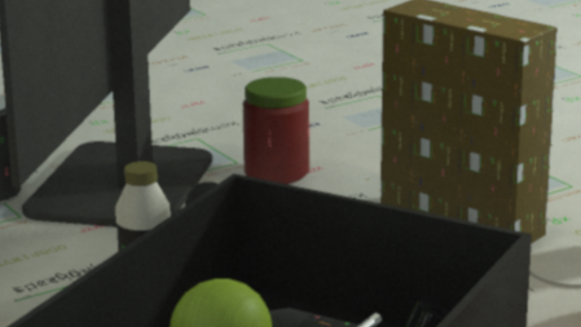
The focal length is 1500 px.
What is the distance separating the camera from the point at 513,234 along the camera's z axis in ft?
4.278

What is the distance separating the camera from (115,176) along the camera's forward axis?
1.717 meters

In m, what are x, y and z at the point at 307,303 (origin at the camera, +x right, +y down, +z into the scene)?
(0.016, 0.134, 1.438)

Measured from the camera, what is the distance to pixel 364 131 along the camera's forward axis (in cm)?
187.0

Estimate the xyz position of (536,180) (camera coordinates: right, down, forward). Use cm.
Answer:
(25.2, 1.7, 153.6)

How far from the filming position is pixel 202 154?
1776 millimetres

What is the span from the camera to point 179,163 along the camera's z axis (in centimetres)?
175.1

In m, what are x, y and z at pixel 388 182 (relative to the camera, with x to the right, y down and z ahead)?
(0.106, 0.021, 1.621)

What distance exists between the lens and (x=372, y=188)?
1703 mm

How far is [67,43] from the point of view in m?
1.498

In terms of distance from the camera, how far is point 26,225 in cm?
161.8

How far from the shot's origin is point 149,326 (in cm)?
133.3

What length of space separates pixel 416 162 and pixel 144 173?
0.325 metres
